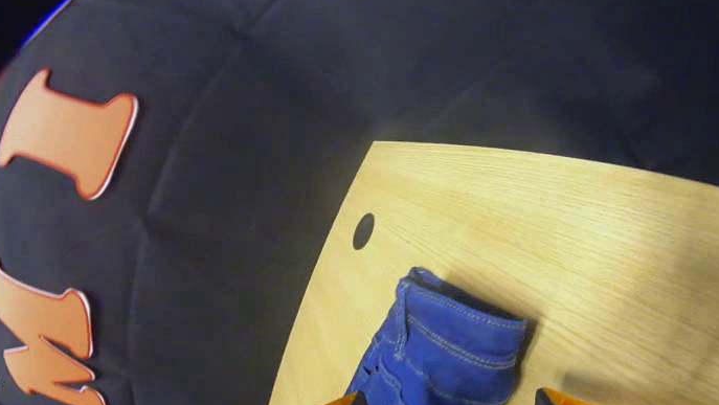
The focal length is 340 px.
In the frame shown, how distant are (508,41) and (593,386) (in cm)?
41.8

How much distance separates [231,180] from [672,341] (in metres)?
0.51

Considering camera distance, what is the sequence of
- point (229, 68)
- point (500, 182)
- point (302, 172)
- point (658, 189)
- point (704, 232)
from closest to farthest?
1. point (704, 232)
2. point (658, 189)
3. point (500, 182)
4. point (229, 68)
5. point (302, 172)

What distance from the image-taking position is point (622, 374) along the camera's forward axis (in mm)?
107

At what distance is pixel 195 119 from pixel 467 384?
1.530ft

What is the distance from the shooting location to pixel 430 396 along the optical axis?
152mm

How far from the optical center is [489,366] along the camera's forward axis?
14.3cm

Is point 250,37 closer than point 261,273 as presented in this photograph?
Yes

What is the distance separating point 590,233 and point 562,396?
114mm

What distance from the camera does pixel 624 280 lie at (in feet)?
0.43

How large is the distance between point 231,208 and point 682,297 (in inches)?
20.19

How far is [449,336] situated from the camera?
0.16 metres

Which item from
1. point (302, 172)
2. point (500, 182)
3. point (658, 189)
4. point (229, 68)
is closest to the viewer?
point (658, 189)

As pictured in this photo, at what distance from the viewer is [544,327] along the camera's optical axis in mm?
163

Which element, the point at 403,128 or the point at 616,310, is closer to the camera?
the point at 616,310

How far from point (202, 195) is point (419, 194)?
1.004 feet

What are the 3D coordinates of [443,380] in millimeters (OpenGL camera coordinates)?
(41, -108, -152)

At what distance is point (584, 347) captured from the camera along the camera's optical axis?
0.13 metres

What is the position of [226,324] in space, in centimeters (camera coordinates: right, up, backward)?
(-23.9, -21.9, -50.9)

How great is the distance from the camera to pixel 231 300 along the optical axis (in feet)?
1.67

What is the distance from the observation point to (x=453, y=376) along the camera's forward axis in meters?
0.15

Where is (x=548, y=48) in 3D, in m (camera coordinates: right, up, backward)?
(0.219, 0.238, -0.339)

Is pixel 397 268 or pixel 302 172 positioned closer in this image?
pixel 397 268
